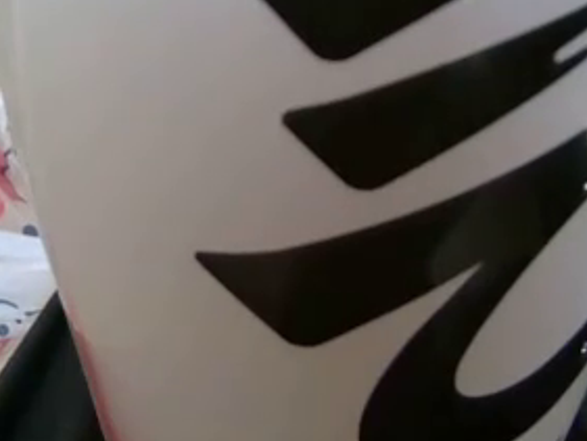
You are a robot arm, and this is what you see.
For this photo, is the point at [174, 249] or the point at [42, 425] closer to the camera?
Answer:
The point at [174, 249]
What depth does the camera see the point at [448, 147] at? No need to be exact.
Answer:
2 inches
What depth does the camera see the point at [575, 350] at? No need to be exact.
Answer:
3 inches
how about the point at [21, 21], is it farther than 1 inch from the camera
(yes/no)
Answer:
Yes
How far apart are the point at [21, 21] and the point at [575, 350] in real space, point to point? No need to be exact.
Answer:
2 inches
